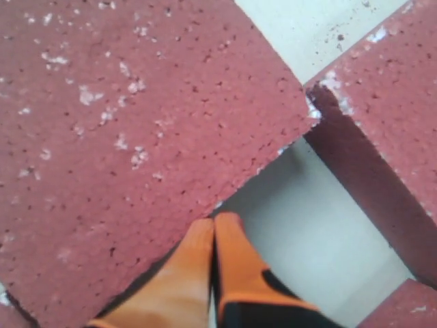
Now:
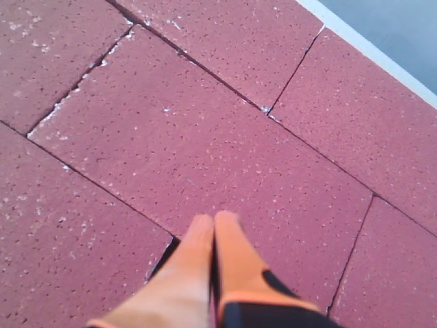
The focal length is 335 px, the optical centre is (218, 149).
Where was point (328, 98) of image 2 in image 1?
out of view
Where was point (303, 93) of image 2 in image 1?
out of view
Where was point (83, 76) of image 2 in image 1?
out of view
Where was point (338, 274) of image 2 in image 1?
out of view
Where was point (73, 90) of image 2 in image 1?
out of view
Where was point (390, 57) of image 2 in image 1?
out of view
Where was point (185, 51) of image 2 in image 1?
out of view
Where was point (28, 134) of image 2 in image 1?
out of view
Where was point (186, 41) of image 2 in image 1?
out of view
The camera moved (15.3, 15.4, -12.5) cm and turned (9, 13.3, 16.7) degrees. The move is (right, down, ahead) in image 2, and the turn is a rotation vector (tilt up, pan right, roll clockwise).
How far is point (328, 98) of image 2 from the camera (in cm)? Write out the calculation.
Same point in image 1: out of view, so can't triangulate
Depth by eye ≈ 29.4 cm
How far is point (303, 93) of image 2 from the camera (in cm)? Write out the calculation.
Same point in image 1: out of view, so can't triangulate
Depth by eye ≈ 28.8 cm
